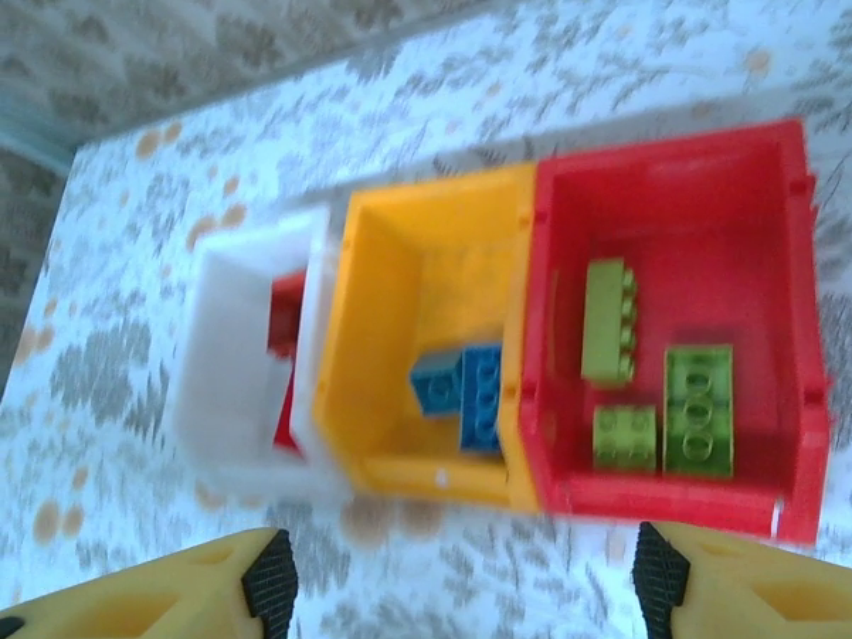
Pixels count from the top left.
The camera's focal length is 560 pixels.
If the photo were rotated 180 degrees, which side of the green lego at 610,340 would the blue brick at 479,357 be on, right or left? right
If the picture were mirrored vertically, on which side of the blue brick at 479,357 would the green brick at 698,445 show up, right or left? right
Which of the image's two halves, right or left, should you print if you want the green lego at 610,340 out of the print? left
